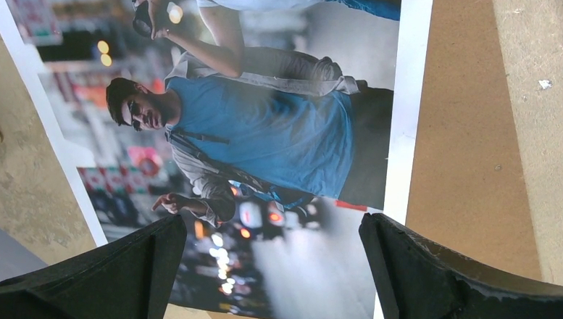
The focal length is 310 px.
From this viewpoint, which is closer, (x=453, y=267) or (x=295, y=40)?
(x=453, y=267)

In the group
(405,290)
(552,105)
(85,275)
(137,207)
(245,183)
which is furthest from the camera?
(137,207)

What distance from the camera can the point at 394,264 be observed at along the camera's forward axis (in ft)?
0.373

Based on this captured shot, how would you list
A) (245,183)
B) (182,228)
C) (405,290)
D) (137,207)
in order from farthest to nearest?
(137,207) > (245,183) > (182,228) > (405,290)

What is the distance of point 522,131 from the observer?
7.12 inches

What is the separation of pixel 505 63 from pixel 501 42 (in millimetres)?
12

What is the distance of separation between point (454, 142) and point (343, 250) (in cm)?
11.7

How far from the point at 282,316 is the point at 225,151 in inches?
7.03

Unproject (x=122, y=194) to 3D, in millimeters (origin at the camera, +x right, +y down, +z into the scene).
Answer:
(-142, 32, 280)

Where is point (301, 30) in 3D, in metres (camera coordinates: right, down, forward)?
(0.012, -0.076, 0.185)

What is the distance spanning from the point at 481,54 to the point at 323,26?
8.9 centimetres

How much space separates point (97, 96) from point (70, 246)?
0.650 feet

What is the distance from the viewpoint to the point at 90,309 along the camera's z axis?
7.9 cm

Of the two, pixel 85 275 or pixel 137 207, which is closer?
pixel 85 275

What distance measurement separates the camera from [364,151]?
0.680ft

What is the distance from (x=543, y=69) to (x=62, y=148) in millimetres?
352

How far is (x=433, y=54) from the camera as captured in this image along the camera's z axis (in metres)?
0.174

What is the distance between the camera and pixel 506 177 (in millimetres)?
191

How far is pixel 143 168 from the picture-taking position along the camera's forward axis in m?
0.261

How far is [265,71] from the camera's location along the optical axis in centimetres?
20.1

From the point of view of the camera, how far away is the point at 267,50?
0.639 feet

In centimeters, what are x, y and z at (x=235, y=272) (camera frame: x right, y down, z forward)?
(-4.2, 10.5, 28.8)

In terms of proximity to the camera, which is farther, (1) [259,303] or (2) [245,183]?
(1) [259,303]
